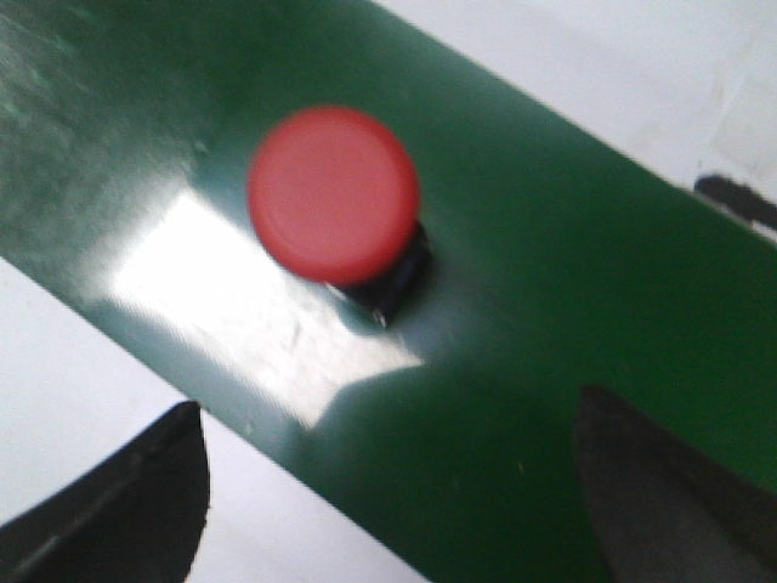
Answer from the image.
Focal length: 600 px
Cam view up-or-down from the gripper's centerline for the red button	up
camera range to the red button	11.0 centimetres
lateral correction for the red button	left
